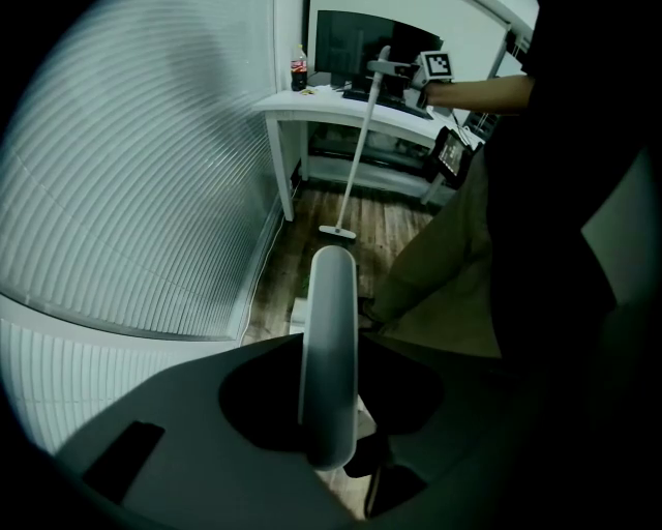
Which is more close to camera, the surface at (209,206) or the surface at (269,231)?
A) the surface at (209,206)
B) the surface at (269,231)
A
which one is more distant the surface at (218,168) or the surface at (259,183)
A) the surface at (218,168)
B) the surface at (259,183)
B
Need depth of the surface at (371,226) from the camera.
A) 1136 mm
B) 618 mm
C) 3831 mm
D) 2086 mm
A
What is the true 3D distance from the surface at (359,264) to the surface at (269,231)?
A) 1333 mm
B) 628 mm
C) 295 mm
B
At what distance from the camera does the surface at (278,334) appear?
A) 754 mm
B) 1476 mm
C) 2887 mm
A
depth from camera for the surface at (359,264)
A) 261 mm
B) 507 mm
C) 984 mm
D) 1908 mm
C
